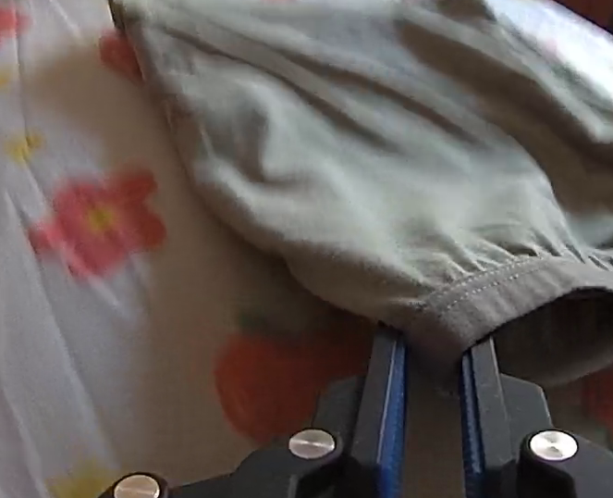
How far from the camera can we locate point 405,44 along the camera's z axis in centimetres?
25.3

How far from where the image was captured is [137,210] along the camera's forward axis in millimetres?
213

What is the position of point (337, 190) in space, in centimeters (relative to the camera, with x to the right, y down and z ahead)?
(1.0, -1.9, 18.4)

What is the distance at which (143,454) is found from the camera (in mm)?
150

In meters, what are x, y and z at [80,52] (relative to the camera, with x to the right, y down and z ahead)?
(-0.132, -0.105, 0.292)

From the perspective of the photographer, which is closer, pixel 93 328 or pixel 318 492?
pixel 318 492

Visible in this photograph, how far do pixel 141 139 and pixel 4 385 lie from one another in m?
0.12

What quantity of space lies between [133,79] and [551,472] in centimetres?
26.7

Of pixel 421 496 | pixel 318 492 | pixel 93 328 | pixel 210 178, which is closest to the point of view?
pixel 318 492

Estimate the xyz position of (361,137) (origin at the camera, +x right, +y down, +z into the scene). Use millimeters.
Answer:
(20, -41, 206)

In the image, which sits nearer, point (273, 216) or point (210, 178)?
point (273, 216)

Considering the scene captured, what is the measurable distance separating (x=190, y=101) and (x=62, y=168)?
0.208ft

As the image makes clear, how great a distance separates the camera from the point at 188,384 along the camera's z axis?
0.545 feet

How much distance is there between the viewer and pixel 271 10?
0.949 feet

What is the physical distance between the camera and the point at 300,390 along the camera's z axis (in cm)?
16.6

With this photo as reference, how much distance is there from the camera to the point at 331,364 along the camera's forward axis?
17.2cm

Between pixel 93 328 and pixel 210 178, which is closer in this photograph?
pixel 93 328

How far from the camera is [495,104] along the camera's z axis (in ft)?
0.72

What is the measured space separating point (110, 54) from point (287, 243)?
0.19 m

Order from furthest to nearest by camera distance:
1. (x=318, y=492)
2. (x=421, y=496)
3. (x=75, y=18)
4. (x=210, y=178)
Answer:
(x=75, y=18), (x=210, y=178), (x=421, y=496), (x=318, y=492)

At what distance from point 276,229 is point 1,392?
10.5 cm

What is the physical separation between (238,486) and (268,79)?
0.20 meters

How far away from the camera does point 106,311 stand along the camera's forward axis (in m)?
0.18
